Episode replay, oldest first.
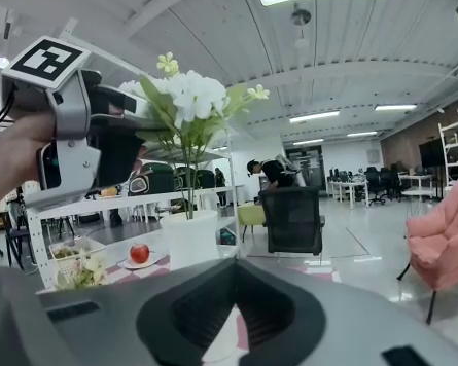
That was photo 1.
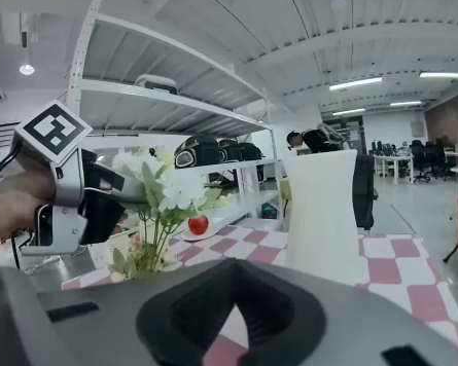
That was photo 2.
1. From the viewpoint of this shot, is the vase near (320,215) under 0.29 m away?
yes
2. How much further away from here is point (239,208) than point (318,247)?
1.28 m
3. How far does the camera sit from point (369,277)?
0.20 m
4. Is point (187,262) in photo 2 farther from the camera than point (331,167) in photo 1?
no
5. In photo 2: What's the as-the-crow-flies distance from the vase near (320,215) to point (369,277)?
0.24 m
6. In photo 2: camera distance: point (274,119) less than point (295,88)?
no
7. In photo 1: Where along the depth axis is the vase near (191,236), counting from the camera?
0.18 m
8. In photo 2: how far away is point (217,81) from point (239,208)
1.24 m
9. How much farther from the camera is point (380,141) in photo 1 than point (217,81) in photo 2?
2.85 m
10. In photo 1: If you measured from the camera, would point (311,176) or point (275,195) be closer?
point (275,195)
